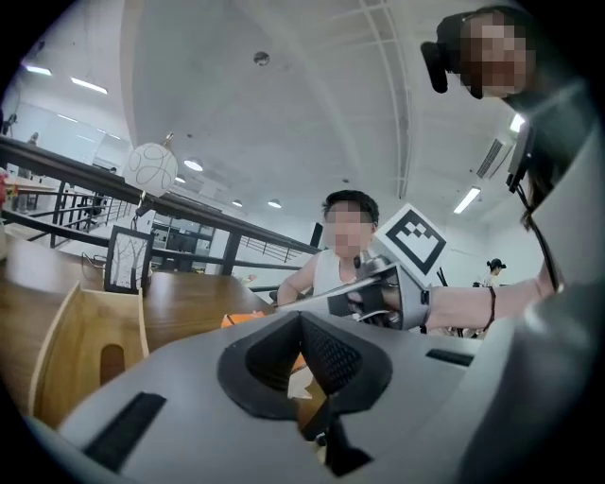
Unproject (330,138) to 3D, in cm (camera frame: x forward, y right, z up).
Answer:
(262.1, 64.3, 221.4)

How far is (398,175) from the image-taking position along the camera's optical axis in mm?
2965

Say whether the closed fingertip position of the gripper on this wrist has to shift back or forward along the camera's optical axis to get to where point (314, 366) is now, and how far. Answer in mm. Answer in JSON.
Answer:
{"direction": "back", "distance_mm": 26}

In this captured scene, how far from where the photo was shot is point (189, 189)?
505.8 cm

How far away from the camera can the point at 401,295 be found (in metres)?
0.096

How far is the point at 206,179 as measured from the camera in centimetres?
490.4

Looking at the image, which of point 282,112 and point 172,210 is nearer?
point 172,210

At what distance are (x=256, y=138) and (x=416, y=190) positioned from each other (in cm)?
439.3

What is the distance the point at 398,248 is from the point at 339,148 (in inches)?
139.19

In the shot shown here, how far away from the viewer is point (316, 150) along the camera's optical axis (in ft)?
10.020

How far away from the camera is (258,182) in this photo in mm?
4884

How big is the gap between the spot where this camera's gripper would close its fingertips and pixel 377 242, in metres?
0.085

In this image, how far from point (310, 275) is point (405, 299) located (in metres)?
0.588

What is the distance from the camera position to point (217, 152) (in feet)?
11.371

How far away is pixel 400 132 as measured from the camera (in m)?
1.837

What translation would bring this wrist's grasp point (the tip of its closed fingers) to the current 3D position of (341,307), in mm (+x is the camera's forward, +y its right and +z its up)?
(8, 29, -5)

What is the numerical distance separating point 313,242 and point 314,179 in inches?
111.07

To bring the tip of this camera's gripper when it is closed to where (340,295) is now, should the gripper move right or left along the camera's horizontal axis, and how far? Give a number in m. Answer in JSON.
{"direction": "right", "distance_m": 0.028}

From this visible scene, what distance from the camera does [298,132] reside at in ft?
8.651

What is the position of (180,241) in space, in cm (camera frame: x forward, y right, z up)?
(508.6, -515.8, 2.8)

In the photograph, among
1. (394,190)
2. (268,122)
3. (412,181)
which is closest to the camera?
(268,122)

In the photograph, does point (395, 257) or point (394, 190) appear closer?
point (395, 257)

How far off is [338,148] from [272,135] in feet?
5.053

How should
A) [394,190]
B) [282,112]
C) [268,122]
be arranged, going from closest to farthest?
[282,112], [268,122], [394,190]

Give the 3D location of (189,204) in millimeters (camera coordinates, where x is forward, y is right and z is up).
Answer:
(485, -448, 152)

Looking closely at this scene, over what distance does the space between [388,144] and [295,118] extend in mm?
1932

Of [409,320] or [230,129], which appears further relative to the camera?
[230,129]
